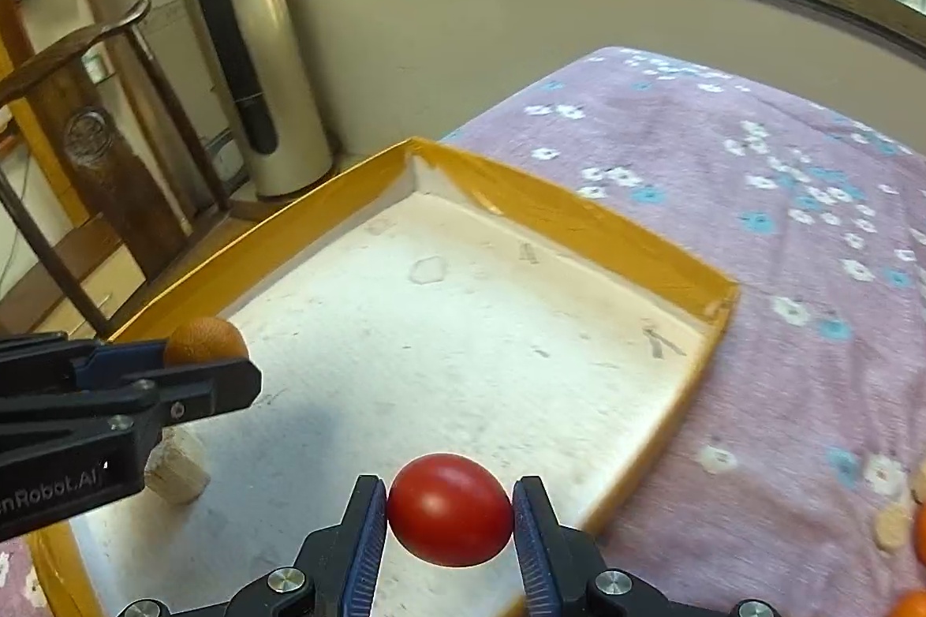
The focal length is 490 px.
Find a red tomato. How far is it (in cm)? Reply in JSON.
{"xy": [449, 512], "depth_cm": 10.8}
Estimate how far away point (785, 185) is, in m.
0.307
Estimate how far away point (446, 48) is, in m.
1.337
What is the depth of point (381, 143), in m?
1.865
